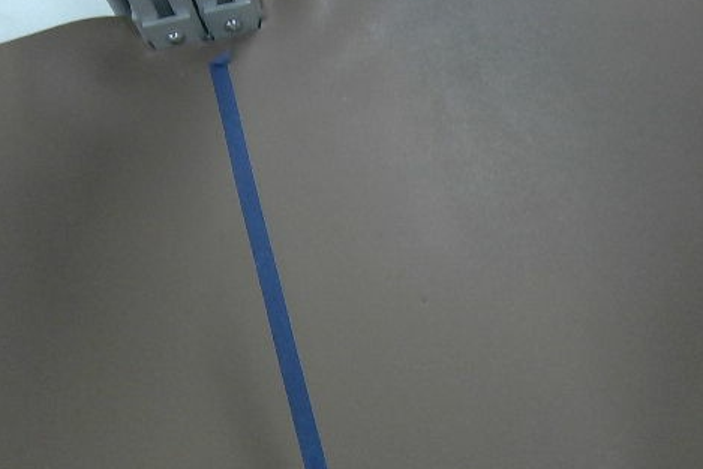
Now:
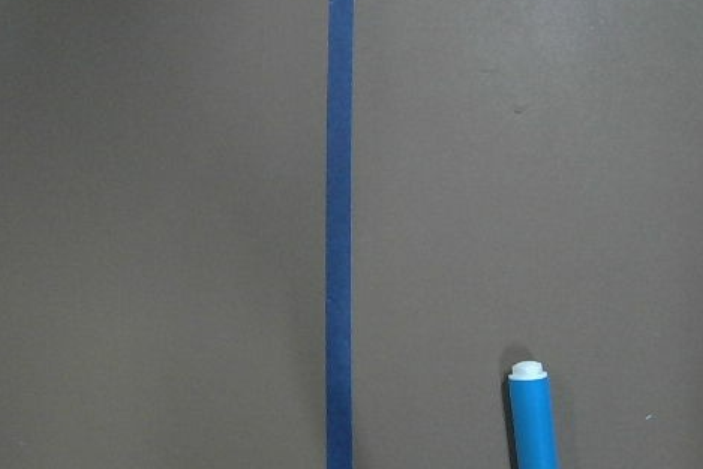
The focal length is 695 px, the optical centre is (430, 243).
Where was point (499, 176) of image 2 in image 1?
[427, 354]
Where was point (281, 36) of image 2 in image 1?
[228, 300]
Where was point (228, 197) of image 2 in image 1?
[217, 439]
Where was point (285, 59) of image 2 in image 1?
[236, 316]
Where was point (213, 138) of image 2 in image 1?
[194, 396]
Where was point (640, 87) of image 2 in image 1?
[514, 252]
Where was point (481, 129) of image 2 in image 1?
[402, 322]
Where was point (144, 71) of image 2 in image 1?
[129, 359]
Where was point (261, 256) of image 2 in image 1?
out of view
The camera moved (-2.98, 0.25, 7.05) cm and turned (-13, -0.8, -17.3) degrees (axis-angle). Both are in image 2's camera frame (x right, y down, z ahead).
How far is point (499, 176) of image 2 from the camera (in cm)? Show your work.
Same point in image 1: (427, 354)
Lens distortion: small
Without the rotation = (427, 354) rotated by (13, 0.8, 17.3) degrees = (428, 193)
Shift in x = 428 - 499 = -71 px
Pixels from centre = 428 - 430 = -2 px
Depth = (focal length * move right - pixels from centre * move ahead) / shift = (695 * (-2.98) - (-2) * 7.05) / (-71) = (-2071.1 - (-14.1)) / (-71) = -2057 / (-71) = 29.0 cm
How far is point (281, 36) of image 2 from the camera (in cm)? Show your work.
Same point in image 1: (228, 300)
Lens distortion: small
Without the rotation = (228, 300) rotated by (13, 0.8, 17.3) degrees = (251, 81)
Shift in y = 81 - 36 = 45 px
Pixels from centre = 81 - 243 = -162 px
Depth = (focal length * move down - pixels from centre * move ahead) / shift = (695 * 0.25 - (-162) * 7.05) / 45 = (173.75 - (-1142.1)) / 45 = 1315.85 / 45 = 29.2 cm
